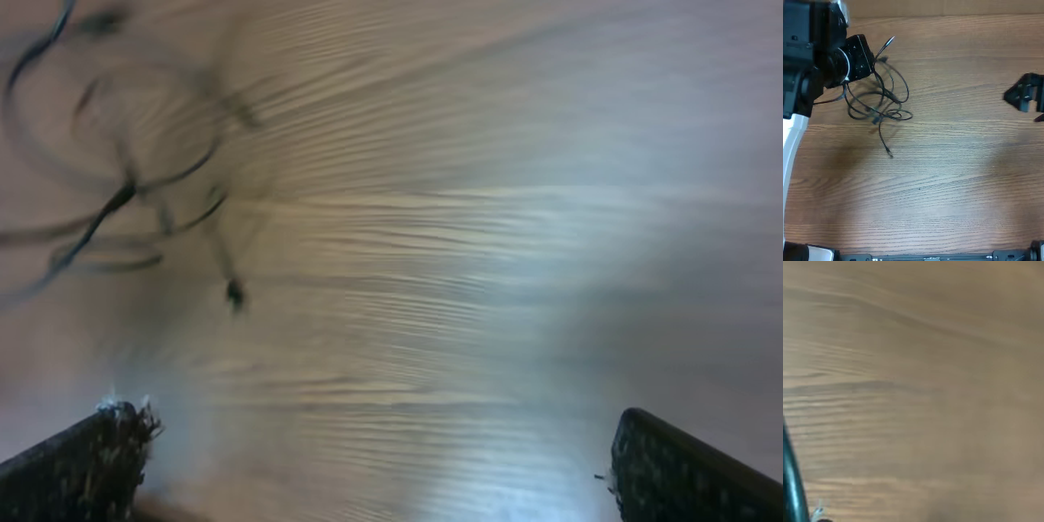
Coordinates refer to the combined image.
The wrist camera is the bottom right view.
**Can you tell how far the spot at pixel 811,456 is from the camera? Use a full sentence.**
The spot at pixel 811,456 lies at roughly 19.1 inches from the camera.

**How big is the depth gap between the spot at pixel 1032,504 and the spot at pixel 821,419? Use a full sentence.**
Seen from the camera, the spot at pixel 1032,504 lies further off than the spot at pixel 821,419 by about 9.4 inches.

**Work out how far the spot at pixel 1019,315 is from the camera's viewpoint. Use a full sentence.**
The spot at pixel 1019,315 sits 31.5 inches from the camera.

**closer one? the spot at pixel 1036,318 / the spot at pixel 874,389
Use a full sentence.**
Looking at the spot at pixel 1036,318 and the spot at pixel 874,389, the camera sits closer to the spot at pixel 874,389.

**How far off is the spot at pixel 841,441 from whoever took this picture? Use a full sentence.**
The range from the camera to the spot at pixel 841,441 is 20.4 inches.

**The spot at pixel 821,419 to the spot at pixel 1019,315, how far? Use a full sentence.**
The 3D distance between the spot at pixel 821,419 and the spot at pixel 1019,315 comes to 17.1 inches.

